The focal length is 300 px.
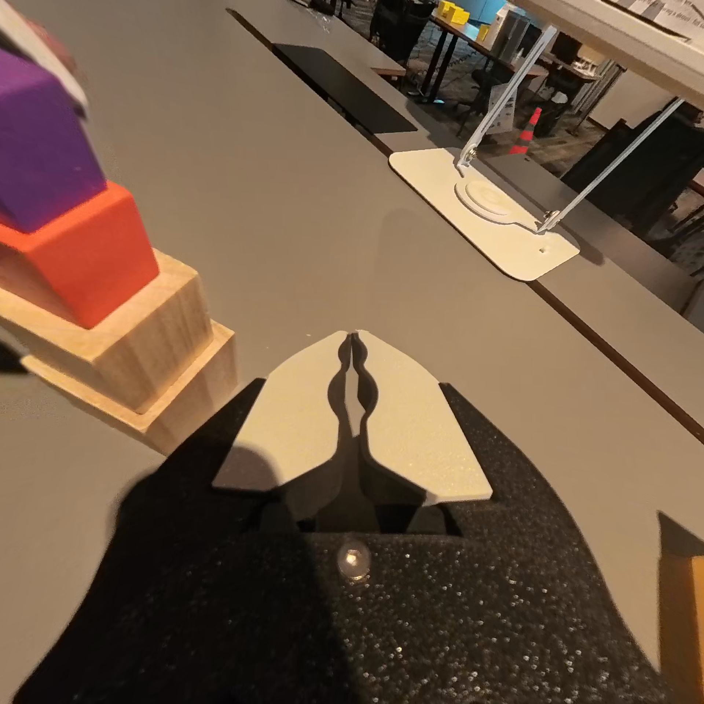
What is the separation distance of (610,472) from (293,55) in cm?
65.1

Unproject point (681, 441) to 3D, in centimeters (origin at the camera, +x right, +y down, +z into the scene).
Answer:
(26.7, 7.3, 24.0)

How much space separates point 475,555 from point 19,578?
0.535 ft

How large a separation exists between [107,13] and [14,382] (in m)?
0.51

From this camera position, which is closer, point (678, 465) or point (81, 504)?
point (81, 504)

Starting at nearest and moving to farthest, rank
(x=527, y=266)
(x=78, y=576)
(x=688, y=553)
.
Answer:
(x=78, y=576)
(x=688, y=553)
(x=527, y=266)

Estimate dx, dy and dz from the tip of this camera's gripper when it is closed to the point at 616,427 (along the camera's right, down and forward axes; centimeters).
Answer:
(20.6, 6.9, 8.6)

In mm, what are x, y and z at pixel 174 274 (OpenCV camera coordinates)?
(-54, -24, 90)

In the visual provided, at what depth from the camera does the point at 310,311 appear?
209 millimetres

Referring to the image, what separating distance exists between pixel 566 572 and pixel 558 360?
0.25 meters

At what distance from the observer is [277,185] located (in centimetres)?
27.5

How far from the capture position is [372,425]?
0.254 ft

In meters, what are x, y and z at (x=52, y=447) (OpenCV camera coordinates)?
(-0.133, 0.043, 0.131)

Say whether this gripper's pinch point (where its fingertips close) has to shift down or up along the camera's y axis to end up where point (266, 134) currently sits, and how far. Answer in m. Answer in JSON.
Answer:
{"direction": "up", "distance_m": 0.223}

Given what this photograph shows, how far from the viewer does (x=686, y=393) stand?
0.901ft

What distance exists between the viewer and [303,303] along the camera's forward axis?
8.33 inches

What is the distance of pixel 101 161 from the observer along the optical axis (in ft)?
0.76

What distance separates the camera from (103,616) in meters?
0.04

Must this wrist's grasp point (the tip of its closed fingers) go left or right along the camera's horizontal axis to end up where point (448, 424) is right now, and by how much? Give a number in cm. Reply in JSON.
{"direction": "right", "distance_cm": 2.6}

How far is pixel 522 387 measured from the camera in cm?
22.6

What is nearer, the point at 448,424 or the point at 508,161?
the point at 448,424

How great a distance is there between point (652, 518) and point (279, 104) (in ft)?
1.72

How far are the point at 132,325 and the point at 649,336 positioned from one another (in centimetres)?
43.5

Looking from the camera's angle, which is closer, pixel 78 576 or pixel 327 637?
pixel 327 637

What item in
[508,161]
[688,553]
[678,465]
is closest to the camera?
[688,553]

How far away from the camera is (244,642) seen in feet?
0.13

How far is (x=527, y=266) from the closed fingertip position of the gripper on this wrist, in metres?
0.26
